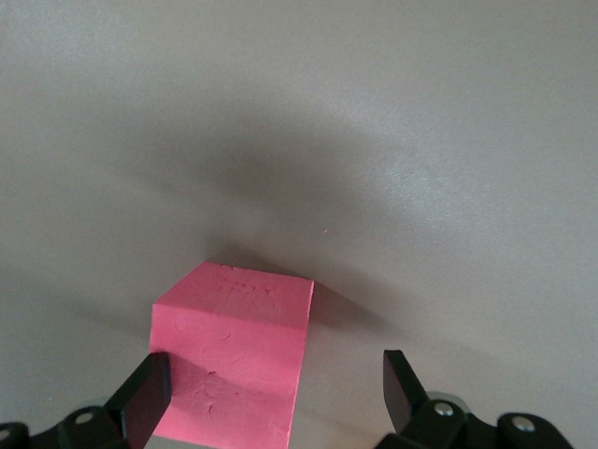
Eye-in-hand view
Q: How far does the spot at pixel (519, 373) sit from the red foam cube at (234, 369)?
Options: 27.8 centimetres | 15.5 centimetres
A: 15.5 centimetres
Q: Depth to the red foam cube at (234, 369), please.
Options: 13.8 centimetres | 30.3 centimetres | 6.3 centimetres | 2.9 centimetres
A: 13.8 centimetres
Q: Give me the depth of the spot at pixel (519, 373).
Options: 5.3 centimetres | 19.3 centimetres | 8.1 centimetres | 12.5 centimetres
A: 19.3 centimetres
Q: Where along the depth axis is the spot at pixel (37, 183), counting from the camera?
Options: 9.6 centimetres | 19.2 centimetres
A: 19.2 centimetres
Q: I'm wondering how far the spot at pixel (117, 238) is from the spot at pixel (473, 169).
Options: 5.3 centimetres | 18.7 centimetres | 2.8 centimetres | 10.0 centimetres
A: 18.7 centimetres
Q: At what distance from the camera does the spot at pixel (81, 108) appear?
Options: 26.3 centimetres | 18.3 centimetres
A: 18.3 centimetres
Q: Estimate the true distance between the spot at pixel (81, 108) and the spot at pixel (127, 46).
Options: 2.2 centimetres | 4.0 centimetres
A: 4.0 centimetres
